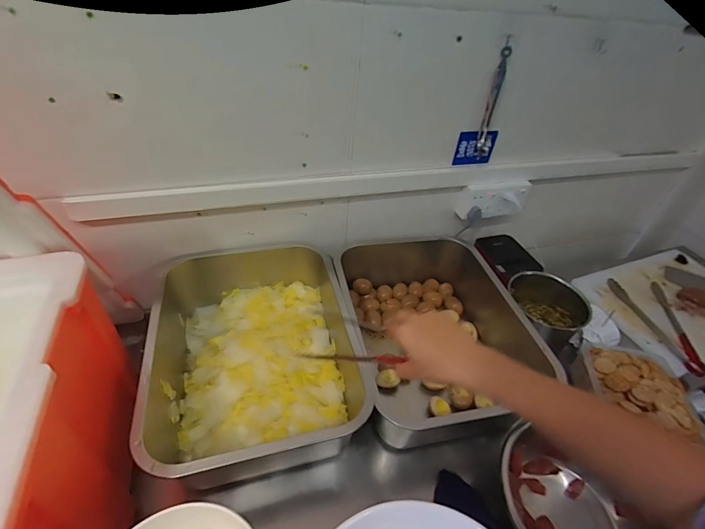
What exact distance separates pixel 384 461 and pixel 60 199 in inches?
28.66

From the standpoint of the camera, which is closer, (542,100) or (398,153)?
(398,153)

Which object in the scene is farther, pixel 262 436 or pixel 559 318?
pixel 559 318

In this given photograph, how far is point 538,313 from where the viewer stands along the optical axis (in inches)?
35.51

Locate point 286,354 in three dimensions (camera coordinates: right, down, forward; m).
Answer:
(-0.131, 0.177, 0.725)

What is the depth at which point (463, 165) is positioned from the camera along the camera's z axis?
849 millimetres

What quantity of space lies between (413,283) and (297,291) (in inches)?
11.38

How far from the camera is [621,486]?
0.336 metres

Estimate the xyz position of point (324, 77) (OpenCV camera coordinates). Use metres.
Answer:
(-0.048, -0.318, 0.626)

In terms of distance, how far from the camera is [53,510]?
352mm

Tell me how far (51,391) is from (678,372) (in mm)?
1189

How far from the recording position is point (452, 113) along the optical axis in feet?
2.476

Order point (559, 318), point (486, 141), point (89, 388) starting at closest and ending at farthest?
point (89, 388)
point (486, 141)
point (559, 318)

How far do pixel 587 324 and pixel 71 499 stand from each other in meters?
0.943

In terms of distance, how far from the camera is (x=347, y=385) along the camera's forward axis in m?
0.673

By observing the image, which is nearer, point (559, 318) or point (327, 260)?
point (327, 260)

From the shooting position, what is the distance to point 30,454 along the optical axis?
12.71 inches

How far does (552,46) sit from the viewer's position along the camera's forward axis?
106.8cm

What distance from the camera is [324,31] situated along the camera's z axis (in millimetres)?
581

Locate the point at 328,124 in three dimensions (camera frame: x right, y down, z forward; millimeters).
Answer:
(-45, -259, 682)

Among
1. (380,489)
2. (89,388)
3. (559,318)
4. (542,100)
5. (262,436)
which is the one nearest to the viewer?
(89,388)

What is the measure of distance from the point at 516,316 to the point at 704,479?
456 mm

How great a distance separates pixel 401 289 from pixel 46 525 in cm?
73.0
